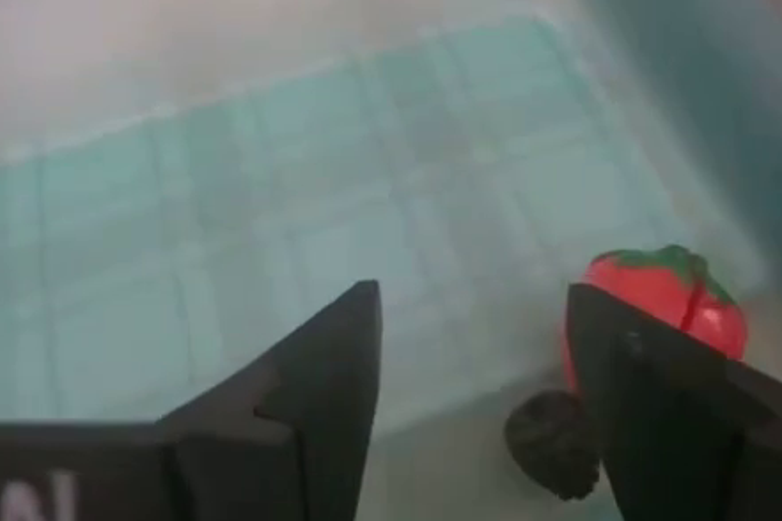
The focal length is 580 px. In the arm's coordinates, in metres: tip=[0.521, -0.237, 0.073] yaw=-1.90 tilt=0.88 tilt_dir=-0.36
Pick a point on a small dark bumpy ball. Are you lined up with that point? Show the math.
Small dark bumpy ball: at (547, 429)
Spot straight below the gripper: (441, 405)
Gap right in the image ≈ 0.027 m
Gap up in the image ≈ -0.010 m
Image right, in the arm's axes = (cos(yaw), sin(yaw)) = (cos(-1.90), sin(-1.90)) = (-0.323, -0.946)
Image up, in the arm's axes = (-sin(yaw), cos(yaw)) = (0.946, -0.323)
Move = gap right · image right + gap up · image up = 0.027 · (-0.323, -0.946) + (-0.010) · (0.946, -0.323) = (-0.018, -0.022) m
Goal = tip + move = (0.521, -0.237) + (-0.018, -0.022) = (0.503, -0.259) m
Length of the move = √((-0.018)² + (-0.022)²) = 0.028 m
Lined up (within 0.02 m)? 0.028 ≥ 0.02, so no
